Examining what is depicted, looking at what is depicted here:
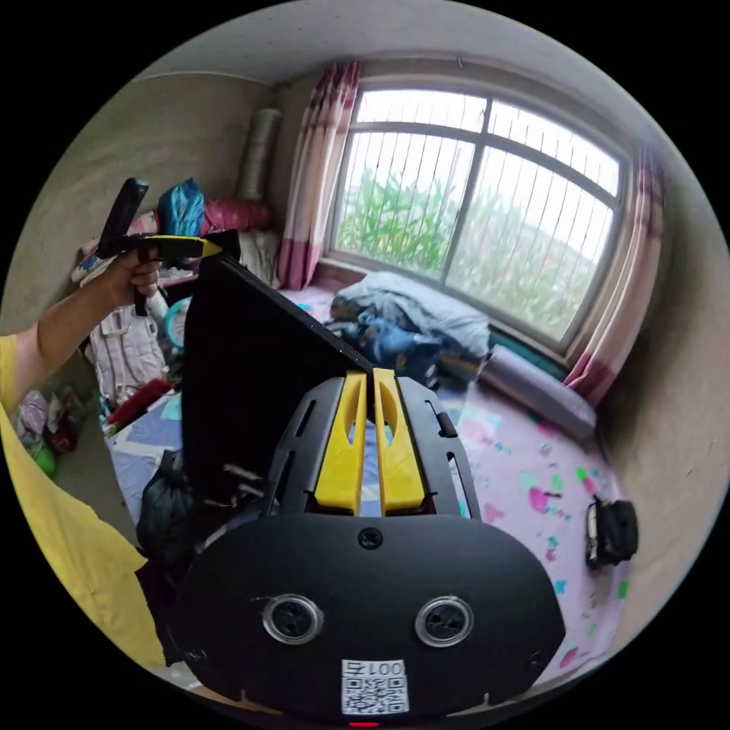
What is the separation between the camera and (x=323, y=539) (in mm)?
43

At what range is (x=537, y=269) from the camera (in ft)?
3.69

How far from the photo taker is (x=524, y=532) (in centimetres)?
51.5

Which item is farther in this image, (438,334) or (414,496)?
(438,334)

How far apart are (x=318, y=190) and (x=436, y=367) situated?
5.643ft

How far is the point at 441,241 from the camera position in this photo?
1422mm

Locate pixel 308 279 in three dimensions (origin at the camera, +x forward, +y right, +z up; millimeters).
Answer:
(1661, -457, 767)

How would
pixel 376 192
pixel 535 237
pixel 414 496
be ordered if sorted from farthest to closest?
pixel 376 192 > pixel 535 237 > pixel 414 496

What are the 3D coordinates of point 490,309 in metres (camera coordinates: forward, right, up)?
(1.408, 0.962, 0.464)

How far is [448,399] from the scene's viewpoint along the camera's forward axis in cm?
90.9

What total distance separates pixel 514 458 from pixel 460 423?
32.2cm

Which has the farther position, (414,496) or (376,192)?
(376,192)

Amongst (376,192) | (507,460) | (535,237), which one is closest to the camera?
(507,460)

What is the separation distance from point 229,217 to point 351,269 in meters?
1.18

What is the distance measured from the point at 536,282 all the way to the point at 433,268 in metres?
0.81

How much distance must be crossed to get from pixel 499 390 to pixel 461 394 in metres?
0.34

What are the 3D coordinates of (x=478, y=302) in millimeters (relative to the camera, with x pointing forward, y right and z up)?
(1439, 877, 525)

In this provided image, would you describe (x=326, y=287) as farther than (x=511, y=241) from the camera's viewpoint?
Yes

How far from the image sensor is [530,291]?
1222 millimetres

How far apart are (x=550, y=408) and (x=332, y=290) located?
171.2 cm

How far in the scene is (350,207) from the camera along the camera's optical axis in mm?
1654

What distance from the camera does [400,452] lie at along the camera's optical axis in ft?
0.24

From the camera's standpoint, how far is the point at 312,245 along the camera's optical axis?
1.60 m
